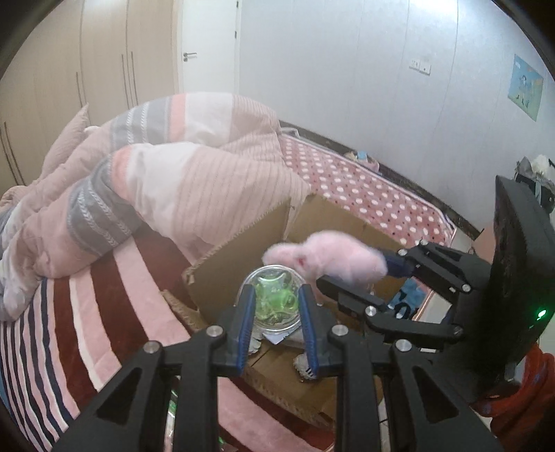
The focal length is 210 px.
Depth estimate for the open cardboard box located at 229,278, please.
205 mm

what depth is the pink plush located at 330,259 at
147 mm

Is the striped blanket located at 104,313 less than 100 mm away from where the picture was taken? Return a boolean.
false

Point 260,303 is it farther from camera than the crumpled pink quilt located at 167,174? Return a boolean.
false

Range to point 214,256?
162 mm

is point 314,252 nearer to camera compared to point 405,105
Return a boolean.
true

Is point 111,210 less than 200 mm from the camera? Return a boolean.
false

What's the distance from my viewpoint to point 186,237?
326 mm

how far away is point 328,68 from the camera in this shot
1501 mm

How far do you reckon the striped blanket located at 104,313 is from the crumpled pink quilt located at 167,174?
278 mm

